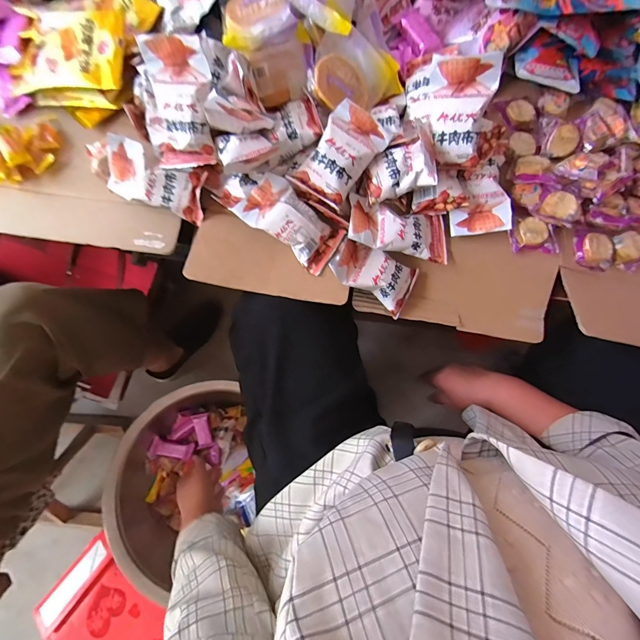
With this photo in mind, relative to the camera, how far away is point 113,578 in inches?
28.41

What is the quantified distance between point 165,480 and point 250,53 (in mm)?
884

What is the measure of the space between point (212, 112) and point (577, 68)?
0.529m

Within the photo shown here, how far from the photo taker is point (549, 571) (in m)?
0.209

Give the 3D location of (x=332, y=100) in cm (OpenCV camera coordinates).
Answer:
(1.7, -29.0, 44.5)

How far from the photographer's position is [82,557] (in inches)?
29.59

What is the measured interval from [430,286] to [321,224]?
0.579ft

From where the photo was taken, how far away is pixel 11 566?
2.666 feet

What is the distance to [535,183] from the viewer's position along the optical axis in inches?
18.10

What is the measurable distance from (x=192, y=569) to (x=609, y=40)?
2.935 feet

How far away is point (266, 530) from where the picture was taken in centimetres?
42.7

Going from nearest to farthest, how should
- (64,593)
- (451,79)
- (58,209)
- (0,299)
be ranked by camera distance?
(451,79), (0,299), (58,209), (64,593)

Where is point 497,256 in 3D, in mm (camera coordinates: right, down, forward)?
(253, -90, 480)

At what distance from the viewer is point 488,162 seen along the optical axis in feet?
1.489

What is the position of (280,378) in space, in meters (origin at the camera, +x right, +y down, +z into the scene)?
(-0.050, 0.073, 0.424)

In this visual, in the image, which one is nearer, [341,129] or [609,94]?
[341,129]

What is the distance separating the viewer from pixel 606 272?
18.62 inches

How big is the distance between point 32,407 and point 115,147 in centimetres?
41.3

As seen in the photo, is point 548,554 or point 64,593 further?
point 64,593

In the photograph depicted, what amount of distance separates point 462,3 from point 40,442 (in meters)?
0.948

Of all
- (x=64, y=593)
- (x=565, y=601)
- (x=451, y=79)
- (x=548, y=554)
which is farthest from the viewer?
(x=64, y=593)

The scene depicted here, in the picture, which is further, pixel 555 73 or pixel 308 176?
pixel 555 73

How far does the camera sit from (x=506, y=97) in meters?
0.509
